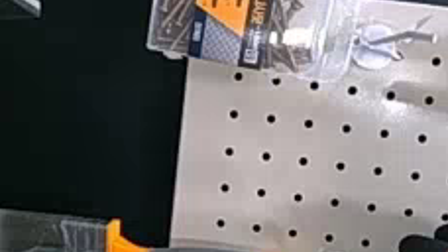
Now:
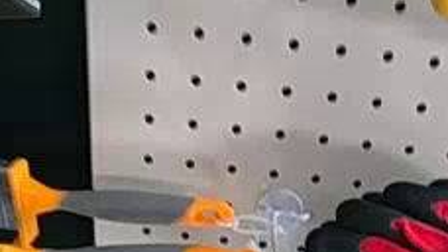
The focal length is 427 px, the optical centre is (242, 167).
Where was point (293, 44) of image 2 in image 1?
[346, 128]
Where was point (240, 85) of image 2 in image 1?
[303, 160]
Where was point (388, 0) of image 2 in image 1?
[419, 95]
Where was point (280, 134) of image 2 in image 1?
[334, 203]
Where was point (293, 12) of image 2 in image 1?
[346, 104]
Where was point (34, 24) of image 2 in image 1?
[137, 112]
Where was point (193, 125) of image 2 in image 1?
[262, 193]
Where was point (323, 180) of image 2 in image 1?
[371, 244]
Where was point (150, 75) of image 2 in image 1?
[229, 152]
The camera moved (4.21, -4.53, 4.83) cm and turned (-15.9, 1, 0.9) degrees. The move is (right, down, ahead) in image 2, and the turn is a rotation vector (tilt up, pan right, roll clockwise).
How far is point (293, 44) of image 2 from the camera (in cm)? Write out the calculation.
In image 1: (346, 128)
Lens distortion: small
Corrected for the turn = (346, 128) rotated by (15.9, -1, -0.9) degrees = (343, 1)
Shift in x = 343 - 293 = 50 px
Pixels from centre = 343 - 242 = 101 px
Depth = (focal length × move right - pixels from centre × move ahead) / shift = (427 × 4.21 - 101 × 4.83) / 50 = (1797.67 - 487.83) / 50 = 1309.84 / 50 = 26.2 cm
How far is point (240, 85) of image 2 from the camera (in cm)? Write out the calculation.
In image 1: (303, 160)
Lens distortion: small
Corrected for the turn = (303, 160) rotated by (15.9, -1, -0.9) degrees = (297, 37)
Shift in x = 297 - 240 = 57 px
Pixels from centre = 297 - 242 = 55 px
Depth = (focal length × move right - pixels from centre × move ahead) / shift = (427 × 4.21 - 55 × 4.83) / 57 = (1797.67 - 265.65) / 57 = 1532.02 / 57 = 26.9 cm
